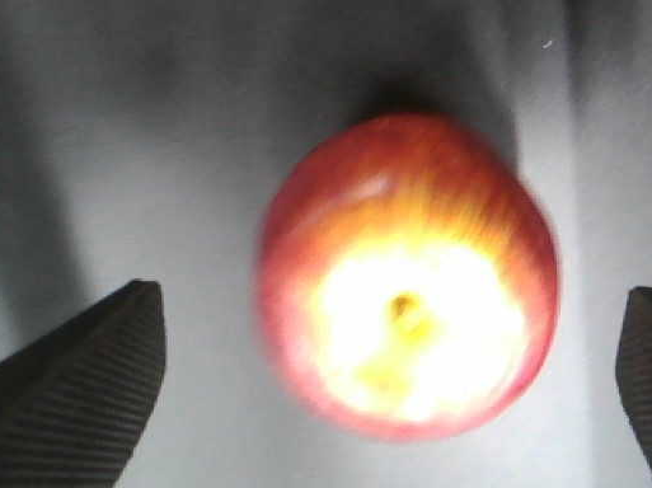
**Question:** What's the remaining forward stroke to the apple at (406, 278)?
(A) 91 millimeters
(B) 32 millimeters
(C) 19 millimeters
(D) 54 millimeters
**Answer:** C

